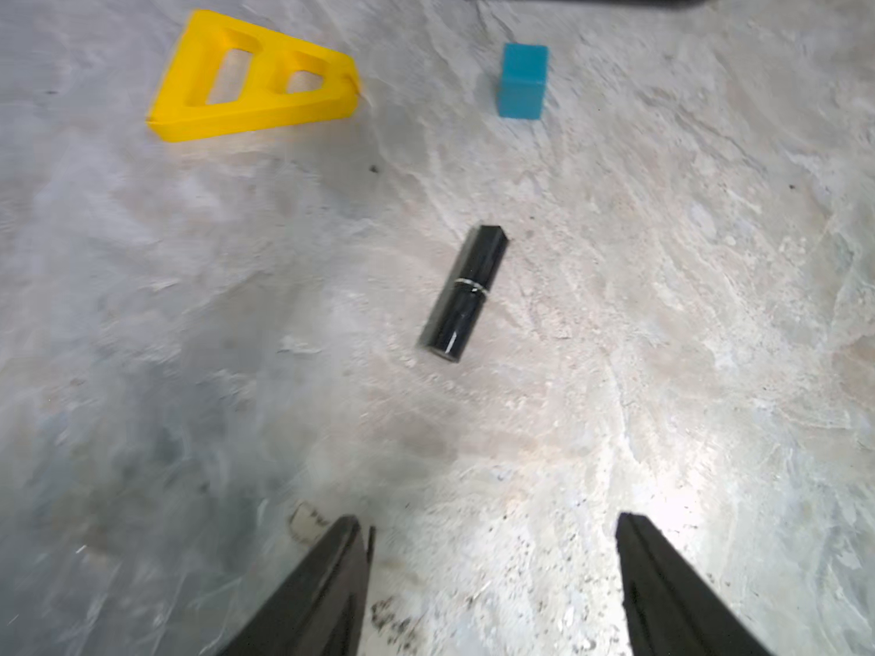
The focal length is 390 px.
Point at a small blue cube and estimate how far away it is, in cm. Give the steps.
Pixel: (524, 57)
Edge pixels: (501, 79), (545, 84)
Apparent span = sqrt((545 - 501)**2 + (84 - 79)**2) = 44 px
True span ~ 2.8 cm
Distance from the camera = focal length * true span / apparent span = 390 * 2.8 / 44 = 24.8 cm
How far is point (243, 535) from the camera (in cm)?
19.6
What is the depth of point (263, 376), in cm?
21.9
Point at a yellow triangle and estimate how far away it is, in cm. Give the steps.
Pixel: (182, 119)
Edge pixels: (168, 69), (326, 119)
Apparent span = sqrt((326 - 168)**2 + (119 - 69)**2) = 166 px
True span ~ 11.0 cm
Distance from the camera = focal length * true span / apparent span = 390 * 11.0 / 166 = 25.8 cm
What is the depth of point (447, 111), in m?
0.28
